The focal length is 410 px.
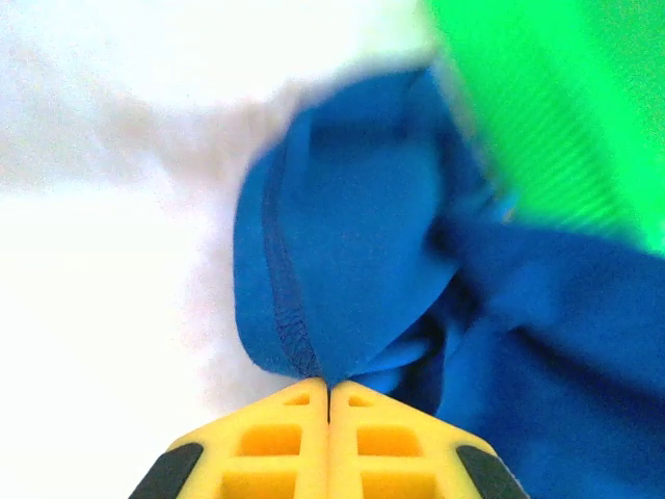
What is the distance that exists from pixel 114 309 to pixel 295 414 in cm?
16.9

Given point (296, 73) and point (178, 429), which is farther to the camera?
point (296, 73)

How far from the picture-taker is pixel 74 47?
0.709 feet

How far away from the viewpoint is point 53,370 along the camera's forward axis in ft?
0.638

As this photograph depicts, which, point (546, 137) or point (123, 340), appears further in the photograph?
point (546, 137)

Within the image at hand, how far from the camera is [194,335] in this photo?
223mm

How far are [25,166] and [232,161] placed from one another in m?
0.103

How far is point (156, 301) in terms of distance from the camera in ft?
0.712

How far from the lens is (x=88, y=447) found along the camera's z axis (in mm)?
196

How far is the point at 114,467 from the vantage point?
0.200 m

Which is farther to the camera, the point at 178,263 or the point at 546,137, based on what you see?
the point at 546,137

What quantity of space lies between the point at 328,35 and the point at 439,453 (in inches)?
11.31

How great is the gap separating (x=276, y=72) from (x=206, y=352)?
0.180 metres

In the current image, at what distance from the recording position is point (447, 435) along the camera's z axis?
2.64 inches

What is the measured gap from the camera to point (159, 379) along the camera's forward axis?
8.38 inches

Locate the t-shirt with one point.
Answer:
(343, 270)

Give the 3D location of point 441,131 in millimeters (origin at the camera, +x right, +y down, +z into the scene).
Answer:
(78, -82, 274)

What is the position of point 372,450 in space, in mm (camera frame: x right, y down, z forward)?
(8, 35, 73)
